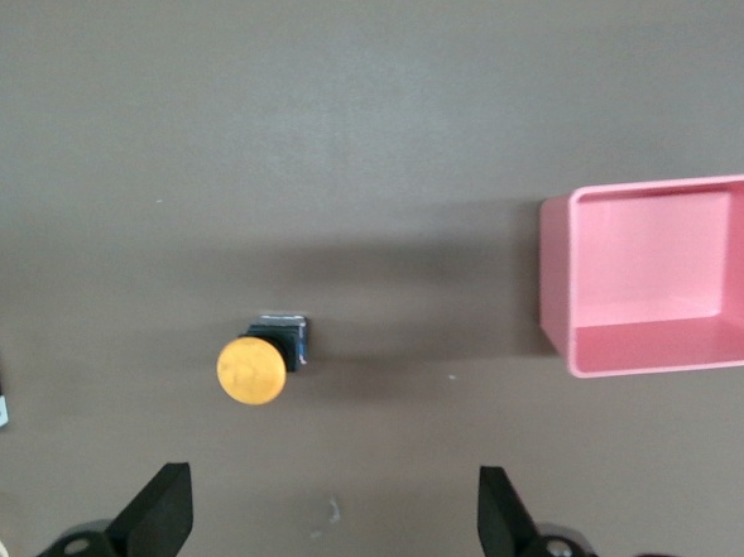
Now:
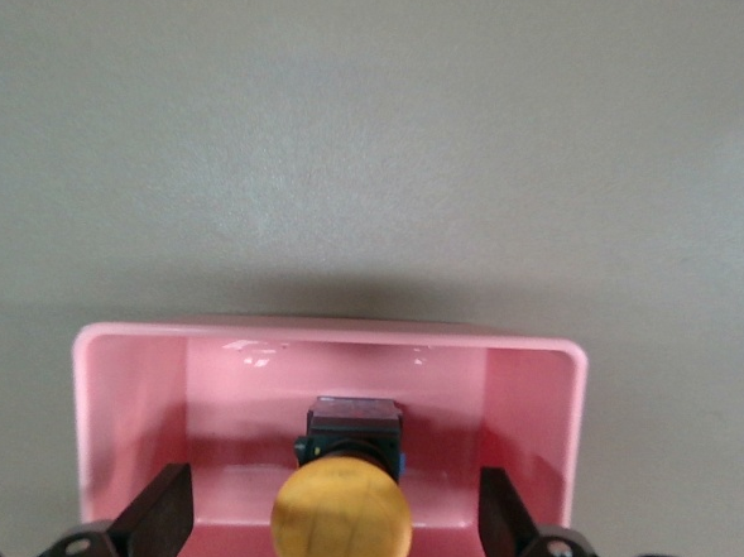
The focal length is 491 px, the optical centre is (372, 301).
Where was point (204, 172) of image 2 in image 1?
[549, 105]
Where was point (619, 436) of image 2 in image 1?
out of view
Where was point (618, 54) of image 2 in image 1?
out of view
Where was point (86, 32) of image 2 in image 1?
[476, 26]
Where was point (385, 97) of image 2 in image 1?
[662, 40]
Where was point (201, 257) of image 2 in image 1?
[549, 160]
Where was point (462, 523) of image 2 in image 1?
[713, 313]
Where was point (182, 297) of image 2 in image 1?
[538, 187]
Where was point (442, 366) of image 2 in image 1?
[700, 212]
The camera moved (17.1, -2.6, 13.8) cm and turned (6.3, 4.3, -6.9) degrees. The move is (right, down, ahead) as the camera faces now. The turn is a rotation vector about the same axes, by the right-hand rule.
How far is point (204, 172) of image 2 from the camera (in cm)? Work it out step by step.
Same point in image 1: (549, 105)
Lens distortion: small
Corrected for the turn = (549, 105) rotated by (-6.3, -4.3, 6.9) degrees = (521, 188)
Parallax in x = 521 - 204 = 317 px
Pixels from centre = 521 - 372 = 149 px
Depth = (focal length * move right - pixels from centre * move ahead) / parallax = (491 * 17.1 - 149 * 13.8) / 317 = (8396.1 - 2056.2) / 317 = 6339.9 / 317 = 20.0 cm
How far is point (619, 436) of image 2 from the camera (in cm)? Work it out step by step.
Same point in image 1: out of view, so can't triangulate
Depth by eye: about 22.2 cm
